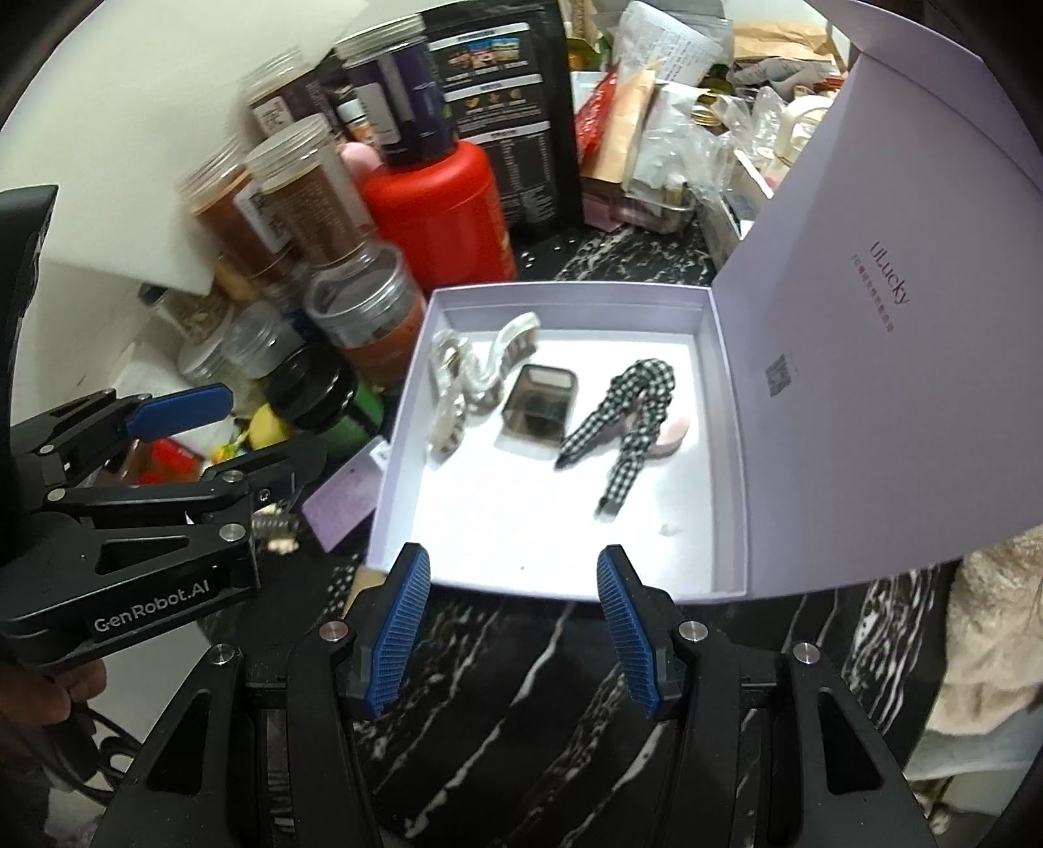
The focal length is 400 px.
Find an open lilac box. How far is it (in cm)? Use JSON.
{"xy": [567, 299], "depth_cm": 30.0}
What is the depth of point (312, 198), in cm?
19.3
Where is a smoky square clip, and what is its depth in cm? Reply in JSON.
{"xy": [537, 405], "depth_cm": 27.0}
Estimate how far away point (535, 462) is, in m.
0.289
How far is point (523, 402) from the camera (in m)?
0.272
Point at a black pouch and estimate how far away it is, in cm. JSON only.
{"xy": [509, 105], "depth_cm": 25.3}
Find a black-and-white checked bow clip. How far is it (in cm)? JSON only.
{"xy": [620, 414], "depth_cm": 25.8}
